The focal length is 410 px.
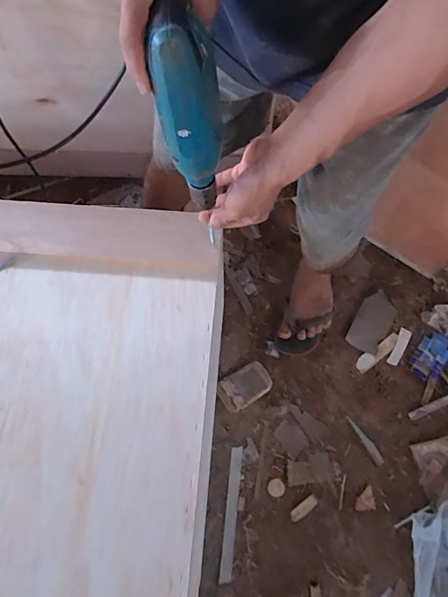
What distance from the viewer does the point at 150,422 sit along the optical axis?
20.87 inches

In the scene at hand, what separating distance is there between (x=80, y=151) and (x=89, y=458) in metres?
0.765

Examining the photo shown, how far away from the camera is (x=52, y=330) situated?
1.863 feet

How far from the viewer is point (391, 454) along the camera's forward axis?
92.4cm

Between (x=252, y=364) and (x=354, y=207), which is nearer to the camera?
(x=354, y=207)

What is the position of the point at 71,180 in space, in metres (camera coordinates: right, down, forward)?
(-0.419, -0.326, 1.141)

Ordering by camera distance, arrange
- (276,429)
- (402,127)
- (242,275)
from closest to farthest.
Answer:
(402,127) < (276,429) < (242,275)

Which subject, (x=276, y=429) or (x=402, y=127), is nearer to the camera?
(x=402, y=127)

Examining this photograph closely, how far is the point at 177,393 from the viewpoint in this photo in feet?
1.767

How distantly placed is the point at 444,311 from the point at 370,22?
0.823 metres

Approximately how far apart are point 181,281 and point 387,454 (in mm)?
657

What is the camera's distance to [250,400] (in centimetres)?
93.3

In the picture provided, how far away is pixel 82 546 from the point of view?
0.480 metres

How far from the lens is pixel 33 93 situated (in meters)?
0.855

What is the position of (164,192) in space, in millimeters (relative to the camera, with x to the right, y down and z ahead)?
(-123, -220, 857)

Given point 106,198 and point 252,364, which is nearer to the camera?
point 252,364

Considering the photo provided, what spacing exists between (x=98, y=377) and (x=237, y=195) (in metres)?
0.298

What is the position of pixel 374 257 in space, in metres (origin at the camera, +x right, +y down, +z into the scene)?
(0.390, -0.107, 1.072)

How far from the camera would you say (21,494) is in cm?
49.2

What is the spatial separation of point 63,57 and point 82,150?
0.793ft

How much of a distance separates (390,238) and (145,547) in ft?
2.875

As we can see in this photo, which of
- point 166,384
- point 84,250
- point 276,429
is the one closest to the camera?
point 166,384

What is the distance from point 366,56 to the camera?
345 mm
